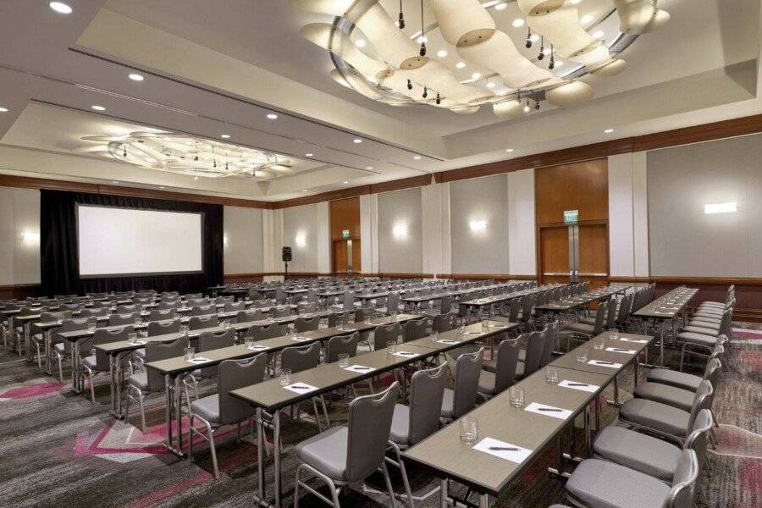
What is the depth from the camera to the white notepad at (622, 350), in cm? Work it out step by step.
Opposite edges: (605, 348), (636, 352)
Actual size across the view ~ 28.9 cm
Size in pixels = sqrt((636 - 605)**2 + (352 - 348)**2) = 31 px
Focal length ~ 440 px
Distance = focal length * actual size / size in pixels = 440 * 28.9 / 31 = 410.2 cm
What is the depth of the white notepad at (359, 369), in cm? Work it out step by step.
Opposite edges: (344, 368), (375, 370)
Actual size across the view ~ 26.2 cm
Size in pixels = sqrt((375 - 344)**2 + (370 - 368)**2) = 31 px
Distance = focal length * actual size / size in pixels = 440 * 26.2 / 31 = 371.9 cm
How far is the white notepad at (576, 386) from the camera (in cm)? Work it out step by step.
Opposite edges: (559, 382), (597, 390)
Actual size across the view ~ 27.3 cm
Size in pixels = sqrt((597 - 559)**2 + (390 - 382)**2) = 39 px
Distance = focal length * actual size / size in pixels = 440 * 27.3 / 39 = 308.0 cm
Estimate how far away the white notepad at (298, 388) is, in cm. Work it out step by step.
Opposite edges: (283, 387), (318, 388)
Actual size across the view ~ 25.2 cm
Size in pixels = sqrt((318 - 283)**2 + (388 - 387)**2) = 35 px
Distance = focal length * actual size / size in pixels = 440 * 25.2 / 35 = 316.8 cm
